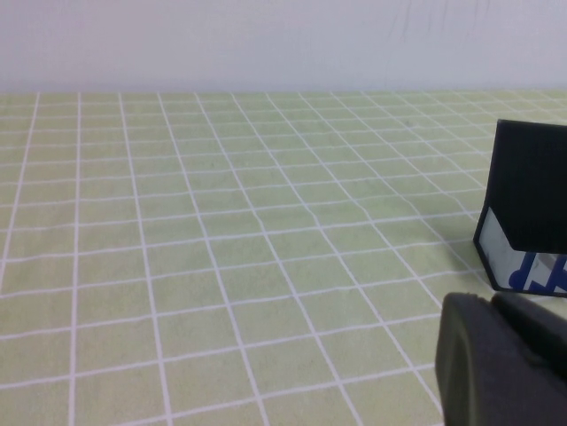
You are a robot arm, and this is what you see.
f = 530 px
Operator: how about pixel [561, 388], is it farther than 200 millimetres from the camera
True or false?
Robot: false
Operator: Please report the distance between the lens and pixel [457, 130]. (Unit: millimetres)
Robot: 691 millimetres
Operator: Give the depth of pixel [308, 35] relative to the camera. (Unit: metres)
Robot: 0.732 metres
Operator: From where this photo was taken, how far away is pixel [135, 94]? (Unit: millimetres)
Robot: 692 millimetres
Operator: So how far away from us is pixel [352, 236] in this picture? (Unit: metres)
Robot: 0.448 metres
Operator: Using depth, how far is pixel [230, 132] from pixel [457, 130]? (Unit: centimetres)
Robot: 29.5 centimetres
